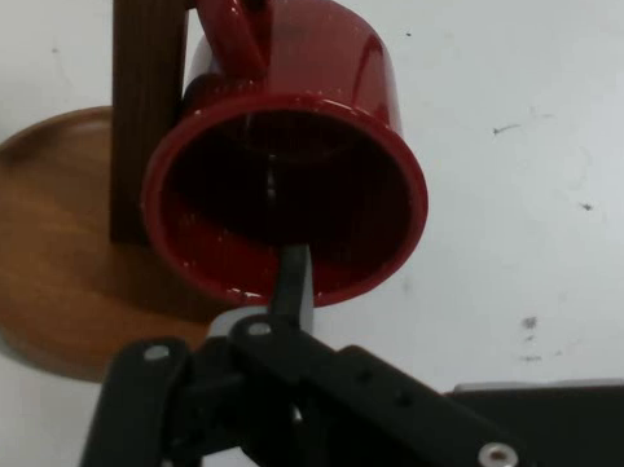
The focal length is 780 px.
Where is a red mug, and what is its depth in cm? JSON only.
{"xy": [286, 150], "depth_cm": 36.0}
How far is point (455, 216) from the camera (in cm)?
41.9
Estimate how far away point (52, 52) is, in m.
0.44
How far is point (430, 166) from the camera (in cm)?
44.4
